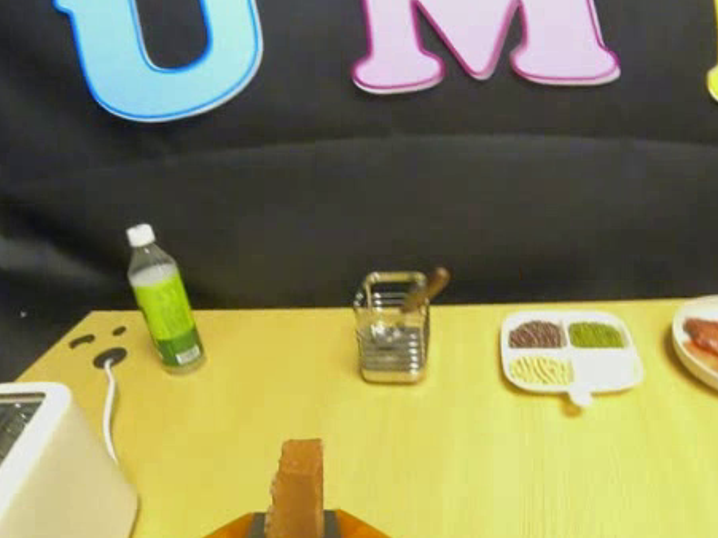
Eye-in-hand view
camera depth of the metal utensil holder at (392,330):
56.2 cm.
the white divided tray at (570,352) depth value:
54.3 cm.
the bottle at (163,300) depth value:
59.5 cm.
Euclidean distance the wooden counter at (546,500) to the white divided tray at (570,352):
21.3 cm.
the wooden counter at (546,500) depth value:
38.1 cm.
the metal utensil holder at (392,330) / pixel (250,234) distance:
30.6 cm.
